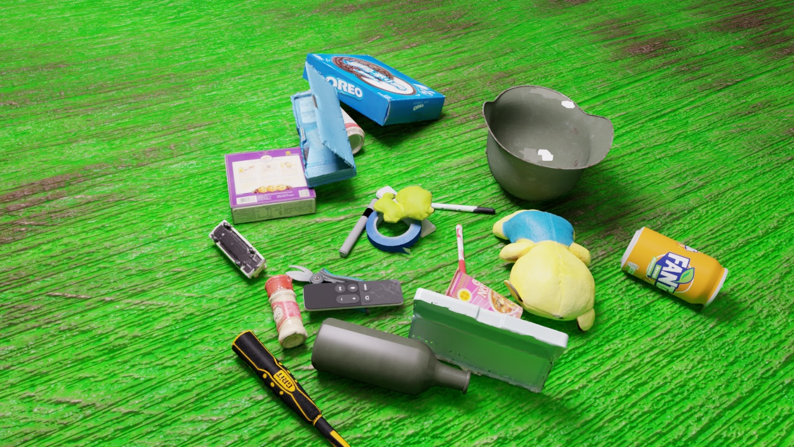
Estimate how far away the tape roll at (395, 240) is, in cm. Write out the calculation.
Opposite edges: (365, 228), (421, 228)
Physical size ≈ 9.4 cm
Apparent size = 421 − 365 = 56 px
Focal length ≈ 570 px
Distance = focal length × physical size ÷ apparent size = 570 × 9.4 ÷ 56 = 95.7 cm
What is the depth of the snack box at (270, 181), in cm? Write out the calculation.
Opposite edges: (229, 201), (315, 190)
Physical size ≈ 15.3 cm
Apparent size = √((315 − 229)² + (201 − 190)²) = 87 px
Distance = focal length × physical size ÷ apparent size = 570 × 15.3 ÷ 87 = 100.2 cm
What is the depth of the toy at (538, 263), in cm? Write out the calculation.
Opposite edges: (543, 211), (543, 317)
Physical size ≈ 16.7 cm
Apparent size = 317 − 211 = 106 px
Distance = focal length × physical size ÷ apparent size = 570 × 16.7 ÷ 106 = 89.8 cm
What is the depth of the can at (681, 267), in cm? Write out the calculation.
Opposite edges: (627, 246), (720, 289)
Physical size ≈ 16.4 cm
Apparent size = √((720 − 627)² + (289 − 246)²) = 102 px
Distance = focal length × physical size ÷ apparent size = 570 × 16.4 ÷ 102 = 91.6 cm
